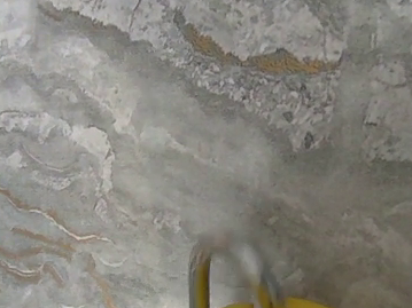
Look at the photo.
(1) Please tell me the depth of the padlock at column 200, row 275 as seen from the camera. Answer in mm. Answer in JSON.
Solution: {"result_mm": 109}
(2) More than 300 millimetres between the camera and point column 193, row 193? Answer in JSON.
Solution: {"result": false}
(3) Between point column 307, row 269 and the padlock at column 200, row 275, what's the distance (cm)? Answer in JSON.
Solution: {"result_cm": 2.7}
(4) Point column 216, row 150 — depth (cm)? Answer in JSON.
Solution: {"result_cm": 10.4}
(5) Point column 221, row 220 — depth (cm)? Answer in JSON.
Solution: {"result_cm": 10.5}
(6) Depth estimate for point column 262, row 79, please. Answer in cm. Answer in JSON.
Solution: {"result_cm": 9.7}
